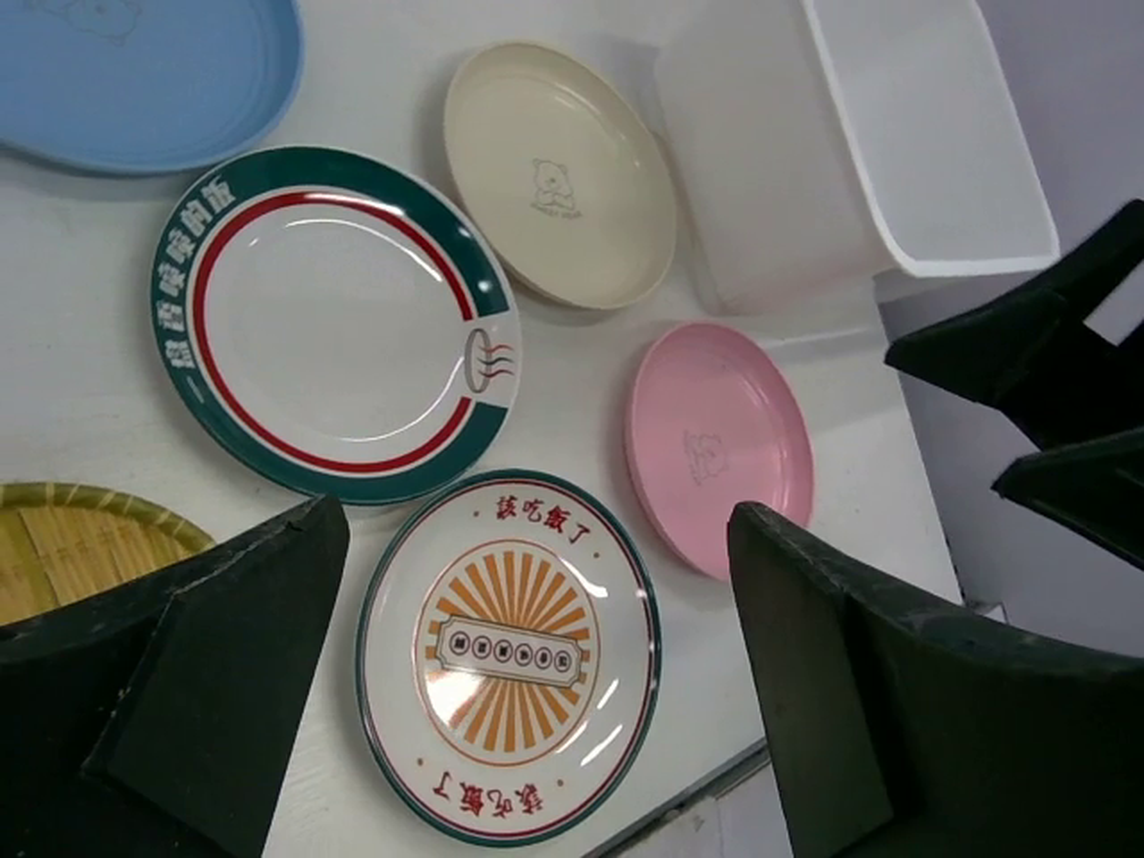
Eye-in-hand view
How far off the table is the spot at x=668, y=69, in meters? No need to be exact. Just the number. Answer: 0.04
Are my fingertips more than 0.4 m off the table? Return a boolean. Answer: false
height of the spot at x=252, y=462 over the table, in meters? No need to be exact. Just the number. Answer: 0.02
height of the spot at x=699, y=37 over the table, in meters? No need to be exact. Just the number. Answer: 0.08
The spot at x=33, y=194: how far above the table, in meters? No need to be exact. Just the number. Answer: 0.00
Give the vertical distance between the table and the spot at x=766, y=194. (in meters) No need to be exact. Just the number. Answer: 0.09
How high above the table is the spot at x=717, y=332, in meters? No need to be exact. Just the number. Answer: 0.02
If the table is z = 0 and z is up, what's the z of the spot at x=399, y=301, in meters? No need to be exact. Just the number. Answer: 0.00
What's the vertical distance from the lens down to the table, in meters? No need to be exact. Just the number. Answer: 0.36
